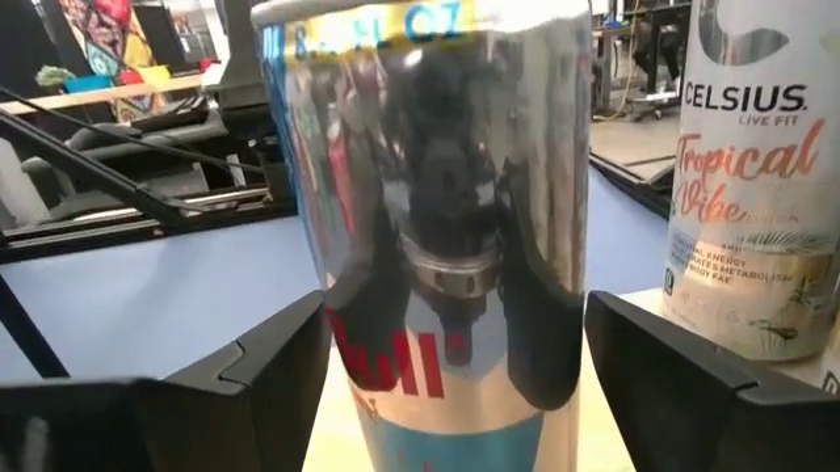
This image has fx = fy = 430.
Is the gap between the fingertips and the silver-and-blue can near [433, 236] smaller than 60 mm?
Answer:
Yes
